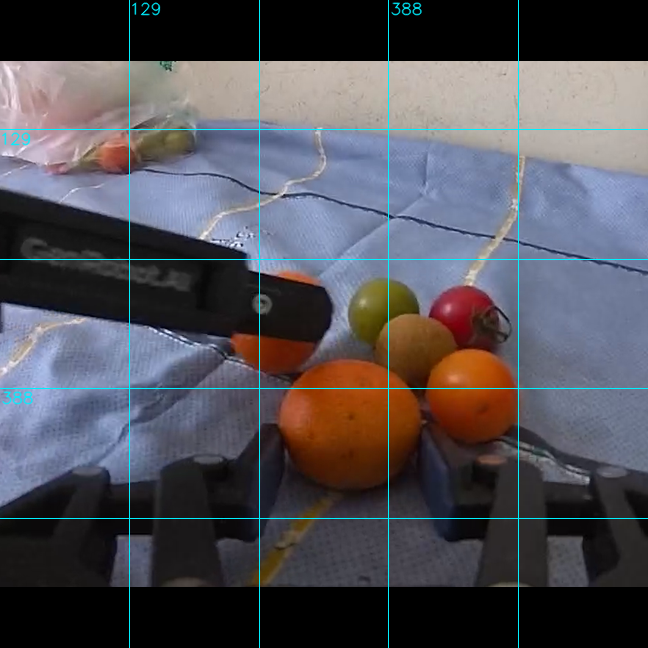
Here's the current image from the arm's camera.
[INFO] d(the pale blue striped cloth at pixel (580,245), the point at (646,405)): 147 mm
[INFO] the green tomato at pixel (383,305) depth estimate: 206 mm
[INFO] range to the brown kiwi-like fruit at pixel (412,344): 184 mm
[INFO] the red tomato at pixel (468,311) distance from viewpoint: 197 mm
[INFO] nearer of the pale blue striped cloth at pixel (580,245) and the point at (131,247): The point at (131,247)
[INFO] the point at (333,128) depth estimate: 436 mm
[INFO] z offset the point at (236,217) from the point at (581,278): 65 mm
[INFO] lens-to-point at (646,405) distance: 179 mm
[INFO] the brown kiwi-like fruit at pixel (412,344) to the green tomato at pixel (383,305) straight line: 28 mm
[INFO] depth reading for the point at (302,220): 327 mm
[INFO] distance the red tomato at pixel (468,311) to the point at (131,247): 134 mm
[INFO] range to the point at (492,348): 202 mm
